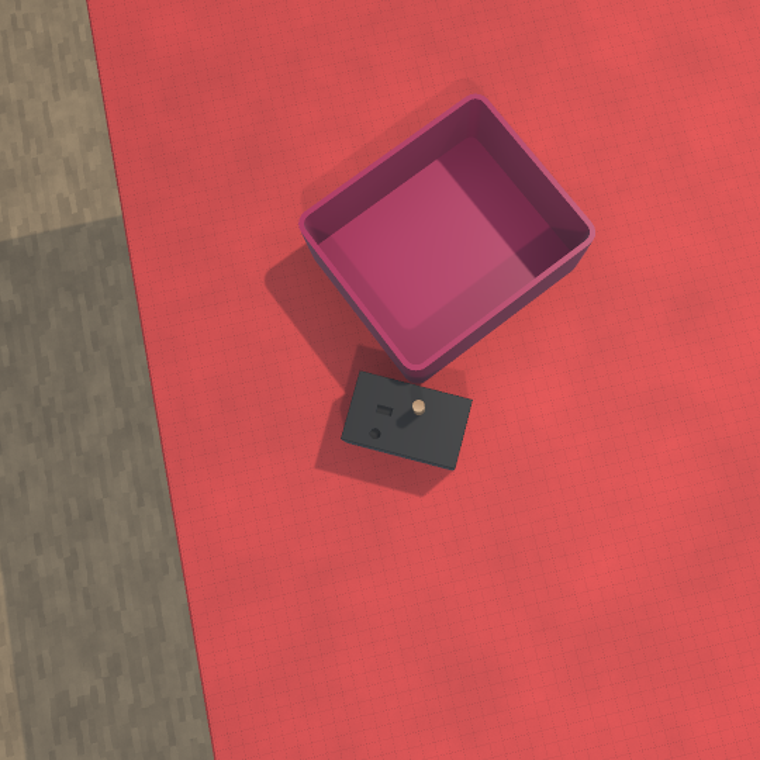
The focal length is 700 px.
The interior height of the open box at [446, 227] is 4.8 centimeters.
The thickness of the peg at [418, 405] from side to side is 0.7 centimeters.
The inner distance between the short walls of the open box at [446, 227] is 13.8 centimeters.
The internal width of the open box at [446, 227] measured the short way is 11.5 centimeters.
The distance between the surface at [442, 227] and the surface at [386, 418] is 14.3 centimeters.
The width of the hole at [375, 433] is 0.7 centimeters.
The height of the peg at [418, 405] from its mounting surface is 1.8 centimeters.
